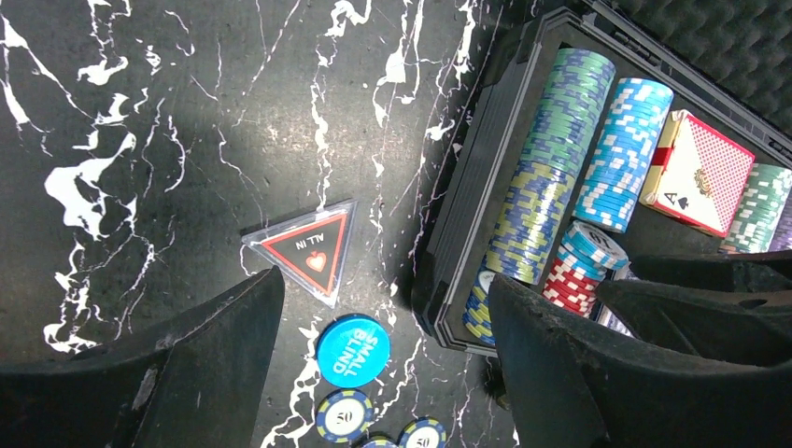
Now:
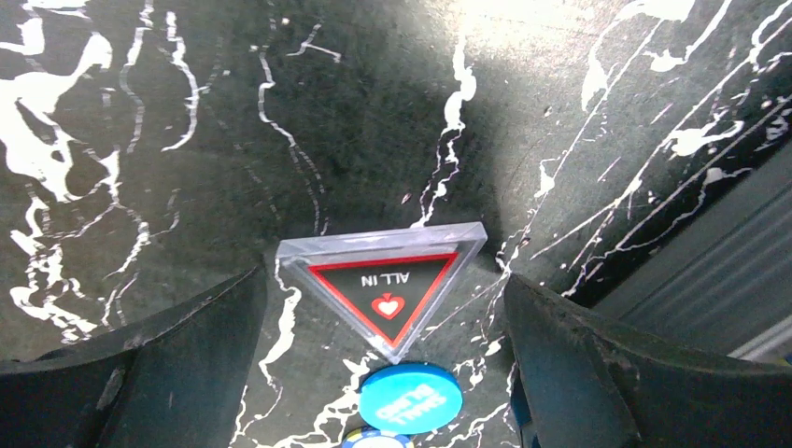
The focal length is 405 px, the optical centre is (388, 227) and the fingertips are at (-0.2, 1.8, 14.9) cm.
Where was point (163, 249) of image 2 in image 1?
[164, 263]
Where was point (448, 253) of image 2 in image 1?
[342, 214]
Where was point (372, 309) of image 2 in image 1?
[307, 266]
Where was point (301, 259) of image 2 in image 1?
[256, 243]
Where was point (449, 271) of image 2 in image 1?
[346, 226]
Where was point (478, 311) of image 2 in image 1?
[374, 263]
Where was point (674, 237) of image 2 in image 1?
[456, 185]
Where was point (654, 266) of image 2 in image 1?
[456, 204]
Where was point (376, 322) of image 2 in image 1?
[312, 276]
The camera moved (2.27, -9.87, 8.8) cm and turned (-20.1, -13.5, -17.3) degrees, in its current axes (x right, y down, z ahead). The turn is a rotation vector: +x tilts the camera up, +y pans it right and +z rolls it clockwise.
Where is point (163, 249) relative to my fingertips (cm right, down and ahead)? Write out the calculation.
In image 1: (164, 263)
Lens distortion: small
Corrected for the turn = (164, 263) rotated by (20.1, 13.5, 17.3) degrees = (287, 70)
Parallax in y = 70 - 249 = -179 px
Pixels from centre = 70 - 227 = -157 px
Depth = (focal length * move down - pixels from centre * move ahead) / parallax = (405 * (-9.87) - (-157) * 8.8) / (-179) = (-3997.35 - (-1381.6)) / (-179) = -2615.75 / (-179) = 14.6 cm
Right of the camera = (x - centre x) * depth / focal length = (163 - 388) * 14.6 / 405 = -8.1 cm
Down from the camera = (y - centre y) * depth / focal length = (249 - 227) * 14.6 / 405 = 0.8 cm
From the fingertips = (right, down, depth) - fingertips = (-8.1, 0.8, 14.6) - (-0.2, 1.8, 14.9) = (-7.9, -1.0, -0.3) cm
Between the fingers? no
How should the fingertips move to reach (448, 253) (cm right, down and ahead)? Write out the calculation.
In image 1: (342, 214)
Lens distortion: small
Corrected for the turn = (342, 214) rotated by (20.1, 13.5, 17.3) degrees = (467, 66)
Parallax in y = 66 - 253 = -187 px
Pixels from centre = 66 - 227 = -161 px
Depth = (focal length * move down - pixels from centre * move ahead) / parallax = (405 * (-9.87) - (-161) * 8.8) / (-187) = (-3997.35 - (-1416.8)) / (-187) = -2580.55 / (-187) = 13.8 cm
Right of the camera = (x - centre x) * depth / focal length = (448 - 388) * 13.8 / 405 = 2.0 cm
Down from the camera = (y - centre y) * depth / focal length = (253 - 227) * 13.8 / 405 = 0.9 cm
From the fingertips = (right, down, depth) - fingertips = (2.0, 0.9, 13.8) - (-0.2, 1.8, 14.9) = (2.2, -0.9, -1.1) cm
Between the fingers? maybe
